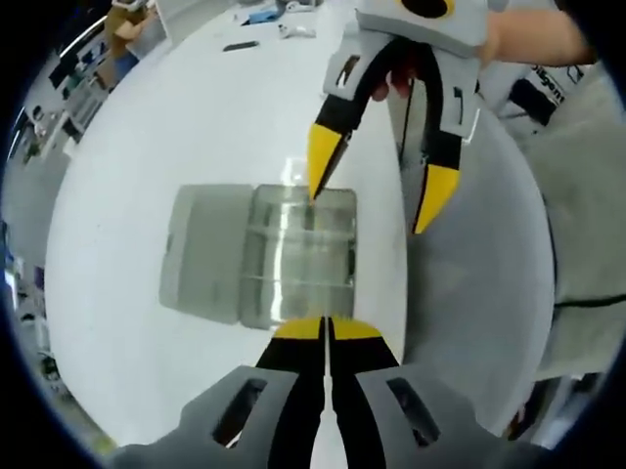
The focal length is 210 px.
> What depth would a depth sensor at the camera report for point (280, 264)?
25.3 cm, roughly.
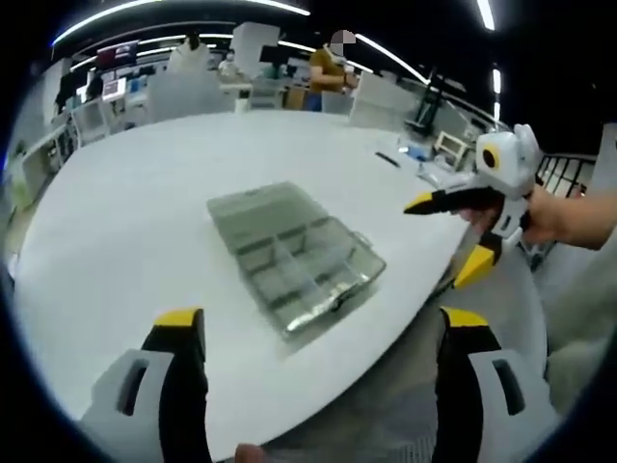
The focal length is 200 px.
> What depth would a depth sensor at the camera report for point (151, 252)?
23.4 cm, roughly.
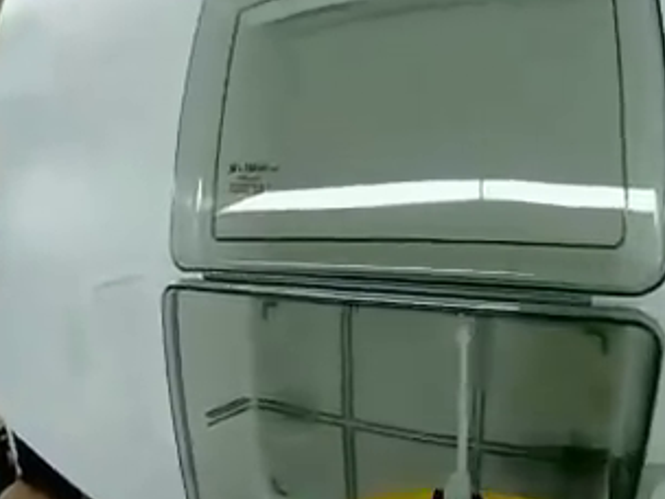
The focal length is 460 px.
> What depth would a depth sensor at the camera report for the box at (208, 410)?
18.0 cm, roughly.
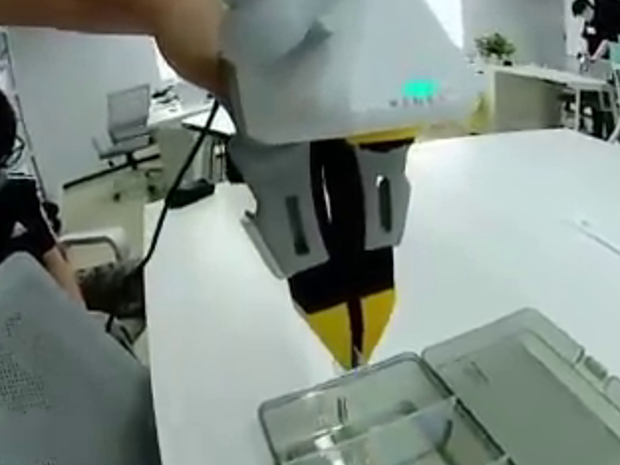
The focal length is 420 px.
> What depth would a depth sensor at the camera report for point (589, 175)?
73.2 cm, roughly.
